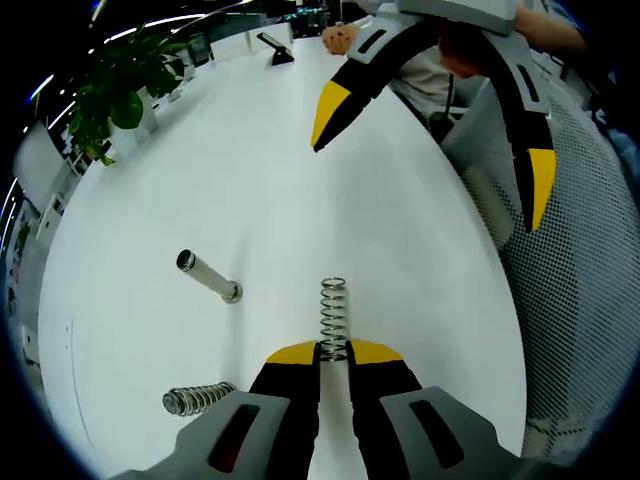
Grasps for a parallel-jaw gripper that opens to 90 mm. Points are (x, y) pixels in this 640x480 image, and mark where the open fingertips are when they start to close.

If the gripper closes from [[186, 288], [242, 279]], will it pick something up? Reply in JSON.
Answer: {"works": true}

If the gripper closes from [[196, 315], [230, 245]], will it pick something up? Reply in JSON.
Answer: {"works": true}

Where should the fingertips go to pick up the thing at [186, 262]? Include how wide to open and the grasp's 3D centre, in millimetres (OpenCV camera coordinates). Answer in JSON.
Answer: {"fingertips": [[205, 310], [219, 249]], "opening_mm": 42, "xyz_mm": [-75, 23, 120]}

